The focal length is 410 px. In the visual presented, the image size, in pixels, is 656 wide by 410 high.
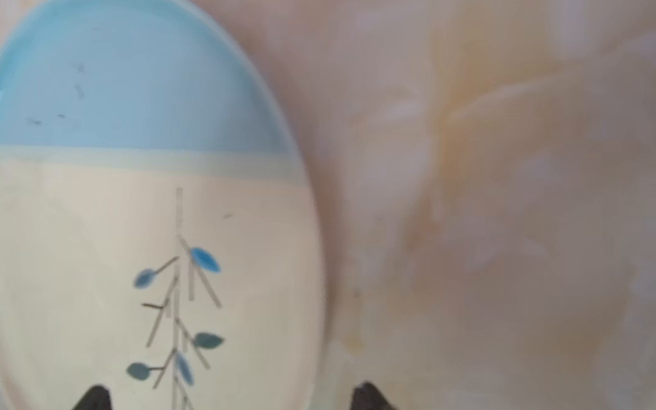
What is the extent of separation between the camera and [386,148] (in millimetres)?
126

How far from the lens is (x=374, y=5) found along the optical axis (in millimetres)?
123

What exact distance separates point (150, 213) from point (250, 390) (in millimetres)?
72

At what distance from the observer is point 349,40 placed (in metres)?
0.126

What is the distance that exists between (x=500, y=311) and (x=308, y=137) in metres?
0.067

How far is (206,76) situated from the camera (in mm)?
137

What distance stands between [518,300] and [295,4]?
0.328 ft

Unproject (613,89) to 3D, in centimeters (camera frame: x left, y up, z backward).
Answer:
(-6.1, 2.5, -10.9)

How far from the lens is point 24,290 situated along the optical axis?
7.49 inches

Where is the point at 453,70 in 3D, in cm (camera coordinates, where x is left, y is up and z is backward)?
(-3.1, 3.4, -11.8)

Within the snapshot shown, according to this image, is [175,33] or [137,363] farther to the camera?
[137,363]

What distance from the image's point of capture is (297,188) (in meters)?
0.131

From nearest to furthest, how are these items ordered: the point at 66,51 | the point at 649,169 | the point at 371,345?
the point at 649,169, the point at 371,345, the point at 66,51

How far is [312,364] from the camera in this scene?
0.443 feet

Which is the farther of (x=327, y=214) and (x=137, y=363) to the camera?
(x=137, y=363)

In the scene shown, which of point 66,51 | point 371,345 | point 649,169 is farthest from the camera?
point 66,51

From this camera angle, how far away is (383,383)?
13.3 centimetres

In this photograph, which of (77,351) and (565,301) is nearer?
(565,301)

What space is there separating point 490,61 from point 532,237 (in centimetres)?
4.2

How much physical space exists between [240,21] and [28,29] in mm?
114

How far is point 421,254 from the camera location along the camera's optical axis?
126 millimetres

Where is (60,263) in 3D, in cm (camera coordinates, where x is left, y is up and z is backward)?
(12.9, -2.7, -17.8)
